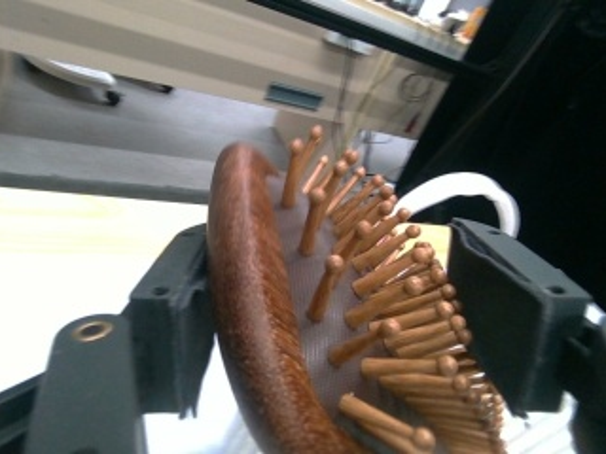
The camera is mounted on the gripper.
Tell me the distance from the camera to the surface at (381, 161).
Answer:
1.79 m.
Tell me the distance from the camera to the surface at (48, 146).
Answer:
1.29 m.
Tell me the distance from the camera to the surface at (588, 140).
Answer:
1.21 m.
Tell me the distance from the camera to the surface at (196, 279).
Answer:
0.08 m.
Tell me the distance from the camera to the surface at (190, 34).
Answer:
1.15 m.
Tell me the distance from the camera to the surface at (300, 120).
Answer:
1.80 m.
